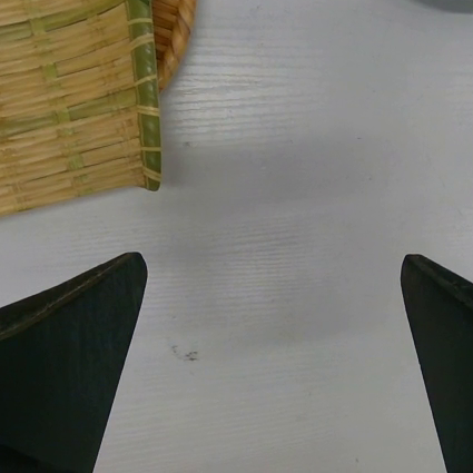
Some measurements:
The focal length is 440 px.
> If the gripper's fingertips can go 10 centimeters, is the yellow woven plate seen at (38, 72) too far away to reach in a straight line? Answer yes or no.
Yes.
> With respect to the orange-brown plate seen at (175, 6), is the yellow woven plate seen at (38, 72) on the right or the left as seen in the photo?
Left.
